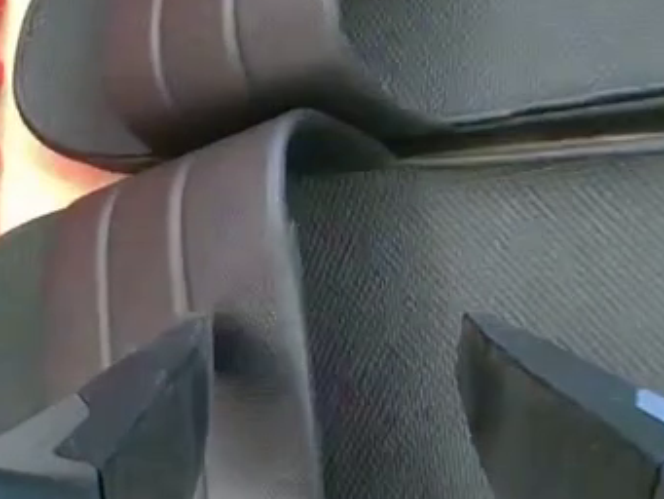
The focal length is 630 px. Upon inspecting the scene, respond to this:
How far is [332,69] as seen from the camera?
119mm

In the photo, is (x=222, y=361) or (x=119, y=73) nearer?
(x=222, y=361)

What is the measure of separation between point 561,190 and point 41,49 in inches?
6.18

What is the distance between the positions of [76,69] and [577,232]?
5.74 inches

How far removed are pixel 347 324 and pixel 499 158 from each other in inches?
1.95

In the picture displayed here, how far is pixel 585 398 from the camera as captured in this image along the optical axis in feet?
0.247

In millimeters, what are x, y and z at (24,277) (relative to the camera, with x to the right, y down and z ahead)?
(-88, 8, 174)

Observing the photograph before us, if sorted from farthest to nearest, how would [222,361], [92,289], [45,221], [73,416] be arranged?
[45,221] → [92,289] → [222,361] → [73,416]

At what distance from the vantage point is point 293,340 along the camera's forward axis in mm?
109

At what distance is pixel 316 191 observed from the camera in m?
0.148

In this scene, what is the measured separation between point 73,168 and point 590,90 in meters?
0.157

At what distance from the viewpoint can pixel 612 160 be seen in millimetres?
131

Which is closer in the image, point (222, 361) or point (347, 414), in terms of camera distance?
point (222, 361)

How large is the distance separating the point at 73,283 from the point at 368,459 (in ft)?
0.254

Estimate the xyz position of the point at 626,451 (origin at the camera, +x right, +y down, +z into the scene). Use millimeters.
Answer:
(29, 20, 66)

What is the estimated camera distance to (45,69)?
18.8cm

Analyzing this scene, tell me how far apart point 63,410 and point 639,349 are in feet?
0.337

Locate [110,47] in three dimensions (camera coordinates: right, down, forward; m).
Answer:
(-0.054, -0.049, 0.149)

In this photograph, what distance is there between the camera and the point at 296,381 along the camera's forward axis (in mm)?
109

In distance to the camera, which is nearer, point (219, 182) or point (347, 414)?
point (219, 182)

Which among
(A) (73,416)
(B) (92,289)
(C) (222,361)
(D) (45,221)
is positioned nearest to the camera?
(A) (73,416)

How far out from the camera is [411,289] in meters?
0.142

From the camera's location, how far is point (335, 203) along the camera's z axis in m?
0.148
